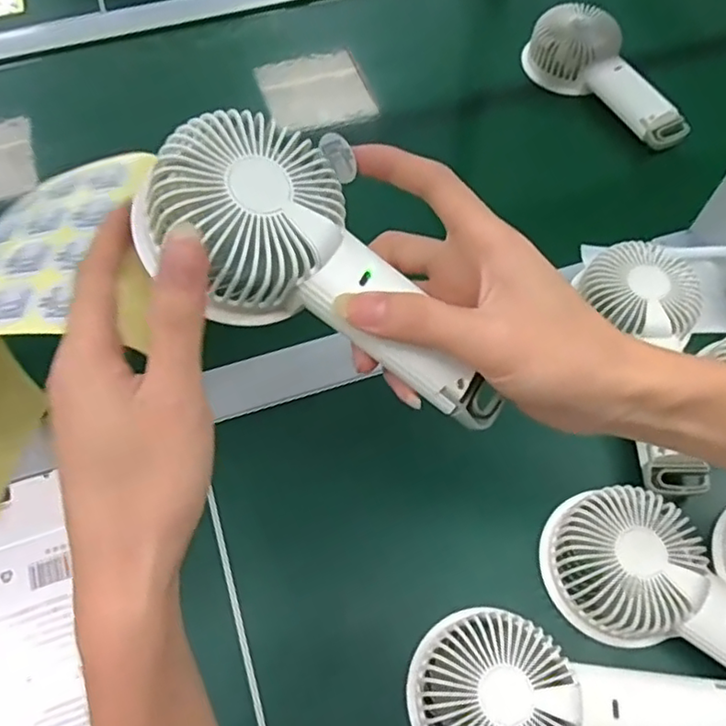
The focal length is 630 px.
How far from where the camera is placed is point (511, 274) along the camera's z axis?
266mm

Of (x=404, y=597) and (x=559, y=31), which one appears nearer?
(x=404, y=597)

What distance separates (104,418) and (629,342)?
0.696 feet

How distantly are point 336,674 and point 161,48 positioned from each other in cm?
71.0

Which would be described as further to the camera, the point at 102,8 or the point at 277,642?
the point at 102,8

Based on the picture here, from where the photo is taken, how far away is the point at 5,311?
0.26 metres

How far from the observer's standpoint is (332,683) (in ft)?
1.22

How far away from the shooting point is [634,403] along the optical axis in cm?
26.4

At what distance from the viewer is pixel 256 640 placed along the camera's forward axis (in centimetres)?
36.7

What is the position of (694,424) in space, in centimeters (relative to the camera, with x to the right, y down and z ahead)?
(14.4, 2.7, 27.3)

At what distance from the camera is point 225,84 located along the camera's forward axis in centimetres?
80.5

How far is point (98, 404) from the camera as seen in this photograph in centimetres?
22.7

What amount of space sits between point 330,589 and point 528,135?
2.097 feet

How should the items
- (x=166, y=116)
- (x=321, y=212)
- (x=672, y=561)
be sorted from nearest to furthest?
1. (x=321, y=212)
2. (x=672, y=561)
3. (x=166, y=116)

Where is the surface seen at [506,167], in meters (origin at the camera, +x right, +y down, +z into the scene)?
(0.194, -0.263, 0.846)

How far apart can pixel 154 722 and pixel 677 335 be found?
0.38 meters

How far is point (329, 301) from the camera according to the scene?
0.26 metres

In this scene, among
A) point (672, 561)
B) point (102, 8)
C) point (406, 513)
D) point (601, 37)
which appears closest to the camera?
point (672, 561)

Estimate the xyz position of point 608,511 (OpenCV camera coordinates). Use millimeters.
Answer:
(143, 86, 366)

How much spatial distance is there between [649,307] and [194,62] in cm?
62.8

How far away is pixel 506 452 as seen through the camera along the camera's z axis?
436 mm

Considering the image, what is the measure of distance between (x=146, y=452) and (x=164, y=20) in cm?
60.1
